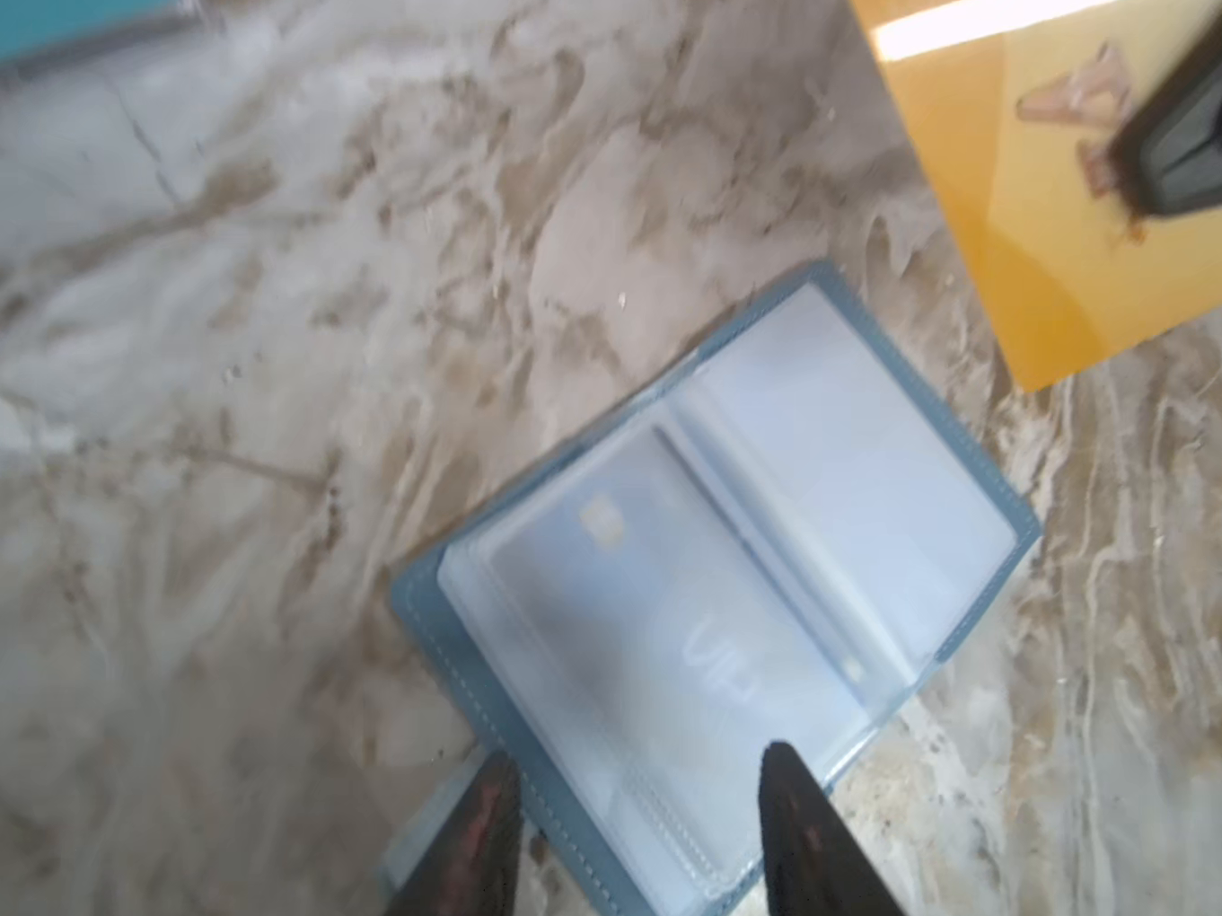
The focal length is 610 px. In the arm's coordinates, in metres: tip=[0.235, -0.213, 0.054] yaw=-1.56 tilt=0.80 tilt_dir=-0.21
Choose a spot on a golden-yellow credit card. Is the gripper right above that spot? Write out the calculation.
Golden-yellow credit card: pixel (1096, 155)
Spot straight below the gripper: (588, 750)
Error right in the image ~ 0.075 m
Error up in the image ~ 0.095 m
Image right, in the arm's axes = (cos(yaw), sin(yaw)) = (cos(-1.56), sin(-1.56)) = (0.011, -1.000)
Image up, in the arm's axes = (-sin(yaw), cos(yaw)) = (1.000, 0.011)
Move = error right * image right + error up * image up = 0.075 * (0.011, -1.000) + 0.095 * (1.000, 0.011) = (0.096, -0.074) m
Target = tip + move = (0.235, -0.213) + (0.096, -0.074) = (0.331, -0.287) m
Length of the move = sqrt(0.096**2 + (-0.074)**2) = 0.121 m
Lined up (within 0.02 m)? 0.121 >= 0.02, so no
